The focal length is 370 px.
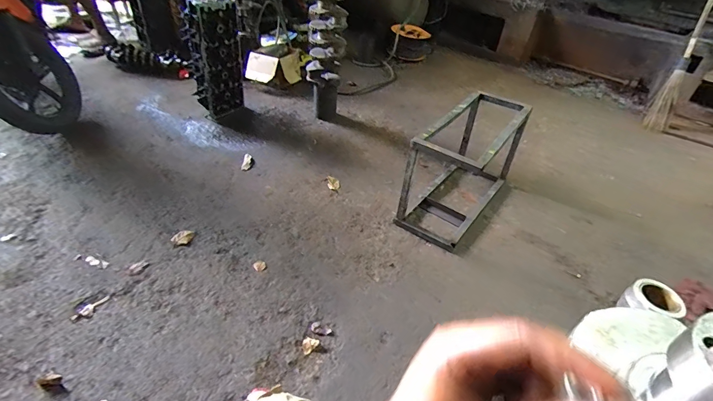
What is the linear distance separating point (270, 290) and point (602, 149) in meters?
1.788

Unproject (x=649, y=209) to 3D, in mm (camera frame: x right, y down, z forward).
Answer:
(1191, 36, 1515)

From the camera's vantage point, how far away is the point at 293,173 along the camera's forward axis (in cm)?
146.8

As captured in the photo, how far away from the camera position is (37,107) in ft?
4.621

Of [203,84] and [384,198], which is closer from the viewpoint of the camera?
[384,198]

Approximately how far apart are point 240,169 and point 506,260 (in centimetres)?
105.2

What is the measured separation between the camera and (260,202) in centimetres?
132.1

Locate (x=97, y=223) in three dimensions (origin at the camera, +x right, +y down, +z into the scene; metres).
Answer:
(-0.789, 0.069, 1.134)

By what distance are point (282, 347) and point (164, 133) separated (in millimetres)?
1155

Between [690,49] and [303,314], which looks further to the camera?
[690,49]

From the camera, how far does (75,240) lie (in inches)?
43.55

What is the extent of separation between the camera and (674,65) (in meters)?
2.104

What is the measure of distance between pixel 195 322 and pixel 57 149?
0.885 meters

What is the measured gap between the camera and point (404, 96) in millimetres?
2107

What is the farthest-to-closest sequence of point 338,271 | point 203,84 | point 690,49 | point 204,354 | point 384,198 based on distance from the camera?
point 690,49
point 203,84
point 384,198
point 338,271
point 204,354

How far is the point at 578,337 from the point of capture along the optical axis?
0.273 meters

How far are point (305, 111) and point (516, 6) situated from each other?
64.80 inches

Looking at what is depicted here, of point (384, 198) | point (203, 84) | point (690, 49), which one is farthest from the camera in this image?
point (690, 49)

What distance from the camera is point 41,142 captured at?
1.367 meters

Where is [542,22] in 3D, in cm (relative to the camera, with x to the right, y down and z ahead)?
(118.0, -113.5, 236.7)

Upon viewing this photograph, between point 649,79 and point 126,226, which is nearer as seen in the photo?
point 126,226

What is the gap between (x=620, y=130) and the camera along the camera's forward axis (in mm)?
2046

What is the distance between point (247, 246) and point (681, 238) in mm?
1554
